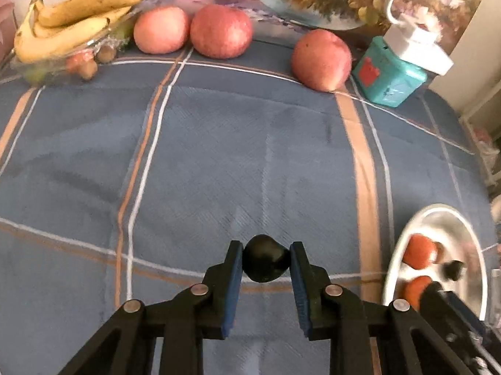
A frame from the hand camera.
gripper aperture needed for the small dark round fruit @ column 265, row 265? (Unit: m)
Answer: It measures about 0.024 m.
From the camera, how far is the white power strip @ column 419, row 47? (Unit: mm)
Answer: It's 188 mm away.
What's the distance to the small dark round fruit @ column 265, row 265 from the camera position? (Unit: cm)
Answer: The small dark round fruit @ column 265, row 265 sits about 10.7 cm away.
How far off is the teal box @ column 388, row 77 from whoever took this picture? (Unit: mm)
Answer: Its depth is about 235 mm.
